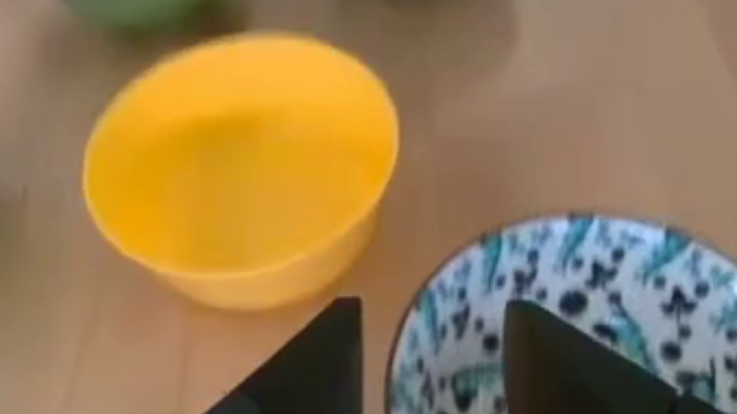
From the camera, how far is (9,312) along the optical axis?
30.5 cm

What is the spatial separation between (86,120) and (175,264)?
132 mm

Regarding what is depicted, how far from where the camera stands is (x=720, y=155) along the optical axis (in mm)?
334

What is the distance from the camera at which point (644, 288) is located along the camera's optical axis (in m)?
0.236

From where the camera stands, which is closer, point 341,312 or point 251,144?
point 341,312

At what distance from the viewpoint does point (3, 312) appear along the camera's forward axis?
0.305 meters

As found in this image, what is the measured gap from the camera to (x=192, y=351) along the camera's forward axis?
285 millimetres

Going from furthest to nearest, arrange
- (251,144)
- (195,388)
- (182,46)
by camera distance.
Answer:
(182,46), (251,144), (195,388)

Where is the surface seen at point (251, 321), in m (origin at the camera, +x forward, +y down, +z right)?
(0.293, 0.048, -0.049)

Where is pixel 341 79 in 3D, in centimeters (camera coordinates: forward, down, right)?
(31.6, -5.6, -1.2)

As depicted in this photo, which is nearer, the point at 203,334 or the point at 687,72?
the point at 203,334

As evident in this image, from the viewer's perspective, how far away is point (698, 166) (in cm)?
33.0

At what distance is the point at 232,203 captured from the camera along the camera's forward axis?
0.329 metres

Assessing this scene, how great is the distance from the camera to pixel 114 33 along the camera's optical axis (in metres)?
0.439

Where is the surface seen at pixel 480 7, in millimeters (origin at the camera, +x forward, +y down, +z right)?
(427, -119, 67)

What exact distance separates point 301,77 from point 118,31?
0.572ft

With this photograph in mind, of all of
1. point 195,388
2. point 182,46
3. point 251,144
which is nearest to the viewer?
point 195,388

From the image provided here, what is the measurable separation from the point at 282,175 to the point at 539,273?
0.144 m

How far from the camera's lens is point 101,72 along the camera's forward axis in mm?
416

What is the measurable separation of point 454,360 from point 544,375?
151 millimetres

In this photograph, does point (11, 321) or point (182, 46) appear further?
point (182, 46)

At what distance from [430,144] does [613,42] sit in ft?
0.417

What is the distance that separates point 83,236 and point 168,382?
95 millimetres
